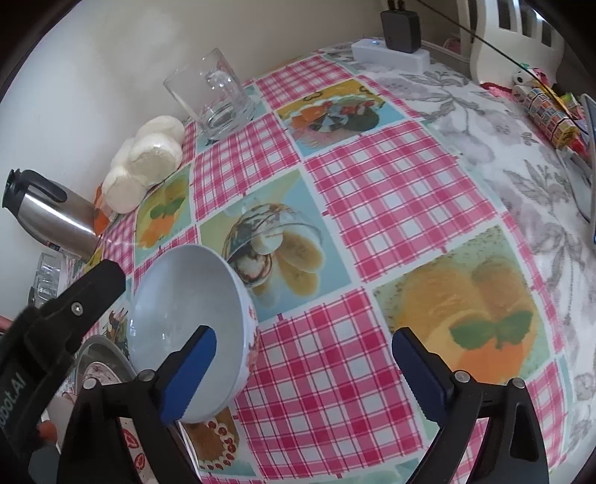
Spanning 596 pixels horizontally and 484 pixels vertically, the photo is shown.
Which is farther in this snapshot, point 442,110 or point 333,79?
point 333,79

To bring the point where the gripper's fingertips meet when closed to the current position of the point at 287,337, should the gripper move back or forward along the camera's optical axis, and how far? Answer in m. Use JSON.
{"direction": "forward", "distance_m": 0.024}

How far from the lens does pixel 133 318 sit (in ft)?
0.458

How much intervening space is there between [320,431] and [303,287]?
4.06 inches

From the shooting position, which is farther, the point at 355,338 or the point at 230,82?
the point at 230,82

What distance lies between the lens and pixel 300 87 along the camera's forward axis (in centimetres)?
24.9

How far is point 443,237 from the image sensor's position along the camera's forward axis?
0.138m

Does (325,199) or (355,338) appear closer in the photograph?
(355,338)

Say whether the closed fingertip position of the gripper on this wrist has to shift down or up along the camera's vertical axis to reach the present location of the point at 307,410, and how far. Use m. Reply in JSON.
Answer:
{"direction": "down", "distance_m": 0.063}

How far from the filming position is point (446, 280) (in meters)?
0.129

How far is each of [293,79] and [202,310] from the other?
33.6 cm

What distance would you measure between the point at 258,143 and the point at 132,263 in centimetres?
22.3

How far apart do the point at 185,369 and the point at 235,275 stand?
2.22 inches

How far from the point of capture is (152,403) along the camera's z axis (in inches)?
1.98

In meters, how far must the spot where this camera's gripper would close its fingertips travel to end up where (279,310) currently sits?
0.036

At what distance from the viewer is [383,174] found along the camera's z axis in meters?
0.167

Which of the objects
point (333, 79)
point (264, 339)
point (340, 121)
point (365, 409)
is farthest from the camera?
point (333, 79)

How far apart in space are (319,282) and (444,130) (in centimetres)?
19.0

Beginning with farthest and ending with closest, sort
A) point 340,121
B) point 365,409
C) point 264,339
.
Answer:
1. point 340,121
2. point 264,339
3. point 365,409

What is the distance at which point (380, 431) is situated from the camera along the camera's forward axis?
4.40 inches

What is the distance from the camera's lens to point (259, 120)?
9.79 inches

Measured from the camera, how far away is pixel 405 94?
19.2 cm

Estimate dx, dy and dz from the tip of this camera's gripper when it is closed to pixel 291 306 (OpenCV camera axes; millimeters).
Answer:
(-8, -6, 30)

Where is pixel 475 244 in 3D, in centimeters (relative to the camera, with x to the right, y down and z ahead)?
(12.2, -1.3, 12.8)

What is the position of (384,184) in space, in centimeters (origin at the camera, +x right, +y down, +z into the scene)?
(6.4, -6.1, 16.4)

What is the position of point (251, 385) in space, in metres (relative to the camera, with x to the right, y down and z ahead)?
(-0.037, 0.090, 0.149)

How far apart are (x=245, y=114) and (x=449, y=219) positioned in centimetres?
26.6
